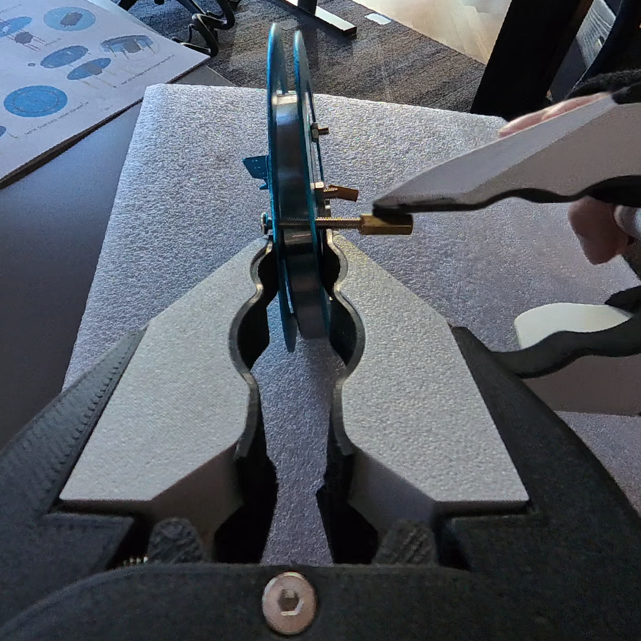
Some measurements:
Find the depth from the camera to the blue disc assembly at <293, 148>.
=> 117mm
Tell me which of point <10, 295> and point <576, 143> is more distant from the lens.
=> point <10, 295>
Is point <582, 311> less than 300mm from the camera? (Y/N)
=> Y
